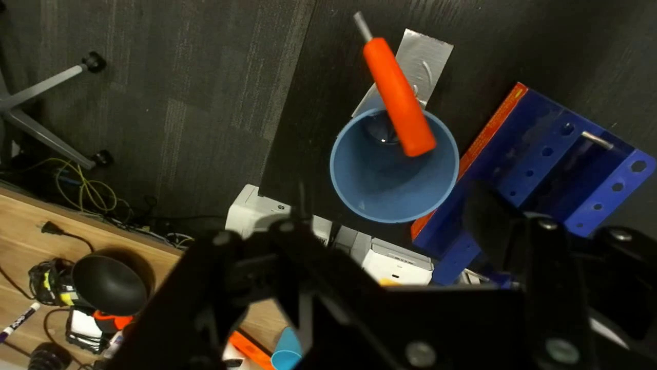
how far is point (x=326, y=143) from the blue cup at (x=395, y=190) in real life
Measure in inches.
4.7 in.
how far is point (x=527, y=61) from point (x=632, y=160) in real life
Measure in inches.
4.8 in.
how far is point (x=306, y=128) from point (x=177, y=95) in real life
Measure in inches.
51.6 in.
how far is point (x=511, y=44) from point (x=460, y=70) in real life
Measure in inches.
1.9 in.
